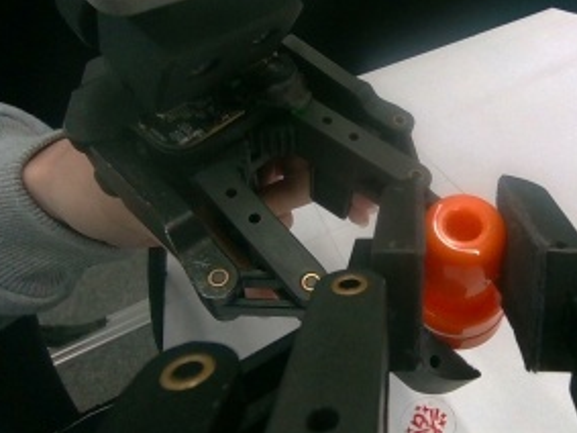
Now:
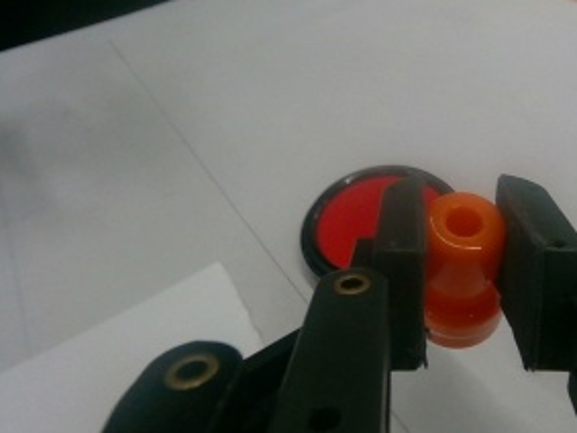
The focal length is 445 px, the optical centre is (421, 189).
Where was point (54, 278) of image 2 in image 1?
hidden
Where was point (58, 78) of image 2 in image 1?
hidden
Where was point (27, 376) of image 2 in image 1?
hidden
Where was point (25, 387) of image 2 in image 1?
hidden
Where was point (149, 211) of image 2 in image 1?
hidden
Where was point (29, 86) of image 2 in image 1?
hidden
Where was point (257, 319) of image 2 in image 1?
hidden
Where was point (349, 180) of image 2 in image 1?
out of view
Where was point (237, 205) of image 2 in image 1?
hidden
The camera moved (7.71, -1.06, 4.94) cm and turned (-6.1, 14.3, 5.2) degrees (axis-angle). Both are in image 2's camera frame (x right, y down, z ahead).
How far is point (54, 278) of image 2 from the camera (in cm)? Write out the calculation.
In image 1: hidden, so can't triangulate
Depth ≈ 19.5 cm
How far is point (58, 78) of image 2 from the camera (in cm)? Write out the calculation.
In image 1: hidden, so can't triangulate
Depth ≈ 33.2 cm
